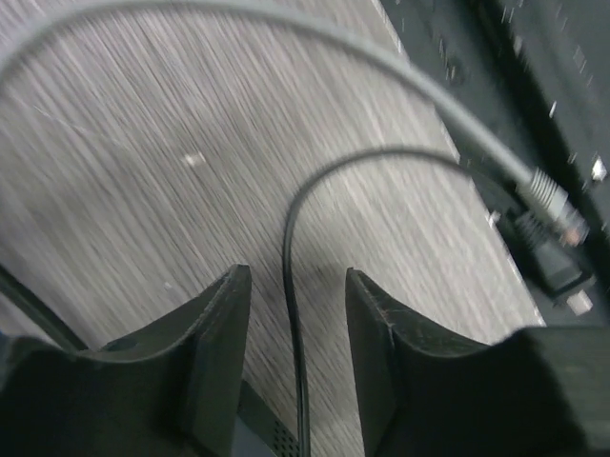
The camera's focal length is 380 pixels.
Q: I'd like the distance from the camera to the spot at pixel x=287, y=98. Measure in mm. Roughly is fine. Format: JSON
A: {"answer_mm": 152}
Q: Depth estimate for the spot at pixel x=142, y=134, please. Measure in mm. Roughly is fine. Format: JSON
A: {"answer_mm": 151}
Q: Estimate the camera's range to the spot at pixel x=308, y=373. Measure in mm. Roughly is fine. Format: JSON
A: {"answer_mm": 166}
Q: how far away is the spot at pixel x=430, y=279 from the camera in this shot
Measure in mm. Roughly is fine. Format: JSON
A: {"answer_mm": 164}
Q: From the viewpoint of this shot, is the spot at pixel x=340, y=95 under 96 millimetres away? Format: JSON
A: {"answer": false}
